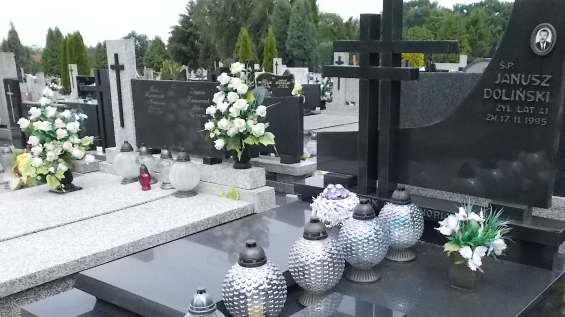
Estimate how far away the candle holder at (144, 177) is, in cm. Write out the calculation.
Endpoints: (144, 164), (144, 190)
Actual span: about 21.5 cm
Apparent span = 190 - 164 = 26 px
Focal length: about 560 px
Distance = focal length * actual span / apparent span = 560 * 21.5 / 26 = 463.1 cm
